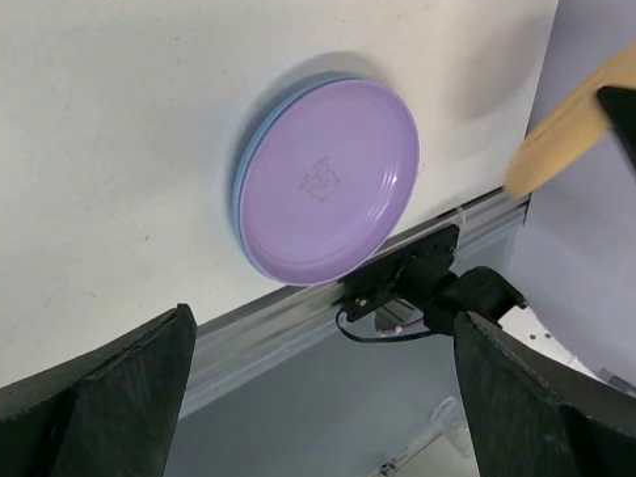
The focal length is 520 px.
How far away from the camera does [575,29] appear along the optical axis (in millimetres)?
664

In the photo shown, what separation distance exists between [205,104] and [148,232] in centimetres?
10.9

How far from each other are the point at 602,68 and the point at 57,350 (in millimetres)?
488

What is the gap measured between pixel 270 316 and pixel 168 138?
22.8 centimetres

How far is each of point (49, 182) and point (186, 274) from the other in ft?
0.460

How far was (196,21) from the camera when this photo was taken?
1.177 ft

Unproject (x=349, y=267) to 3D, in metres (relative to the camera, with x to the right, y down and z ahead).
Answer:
(0.033, 0.031, 0.534)

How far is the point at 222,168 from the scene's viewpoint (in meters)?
0.425

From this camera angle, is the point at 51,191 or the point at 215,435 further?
the point at 215,435

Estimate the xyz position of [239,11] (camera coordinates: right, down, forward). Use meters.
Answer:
(-0.056, -0.162, 0.375)

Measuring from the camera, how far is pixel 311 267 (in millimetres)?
516

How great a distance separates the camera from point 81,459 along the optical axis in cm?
8.7

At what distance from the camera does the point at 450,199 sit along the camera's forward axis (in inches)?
26.27

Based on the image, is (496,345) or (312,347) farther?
(312,347)

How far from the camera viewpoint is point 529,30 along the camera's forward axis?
23.91 inches

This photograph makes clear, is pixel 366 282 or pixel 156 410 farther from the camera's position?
pixel 366 282

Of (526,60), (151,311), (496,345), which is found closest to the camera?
(496,345)

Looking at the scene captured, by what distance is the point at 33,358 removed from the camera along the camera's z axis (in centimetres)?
39.4

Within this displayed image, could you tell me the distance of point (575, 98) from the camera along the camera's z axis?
41.5 centimetres

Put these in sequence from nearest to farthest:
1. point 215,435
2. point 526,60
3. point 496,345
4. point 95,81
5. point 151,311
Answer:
point 496,345, point 95,81, point 151,311, point 215,435, point 526,60

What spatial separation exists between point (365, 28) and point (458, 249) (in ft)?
1.226

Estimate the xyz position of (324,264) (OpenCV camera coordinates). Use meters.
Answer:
(0.007, 0.026, 0.525)

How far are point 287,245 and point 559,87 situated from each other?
479 mm
